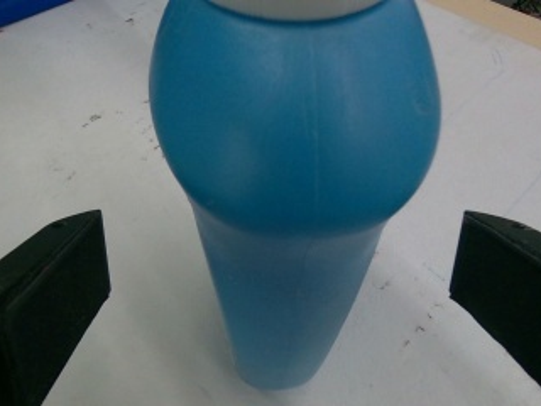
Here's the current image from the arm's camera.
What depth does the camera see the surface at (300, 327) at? 10.0 cm
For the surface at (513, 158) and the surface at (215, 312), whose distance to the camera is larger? The surface at (513, 158)
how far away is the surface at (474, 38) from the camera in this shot 35.0 cm
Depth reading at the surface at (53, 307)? 6.7 cm
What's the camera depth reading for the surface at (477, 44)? 34.5 cm
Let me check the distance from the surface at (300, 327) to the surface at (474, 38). 35.9 cm
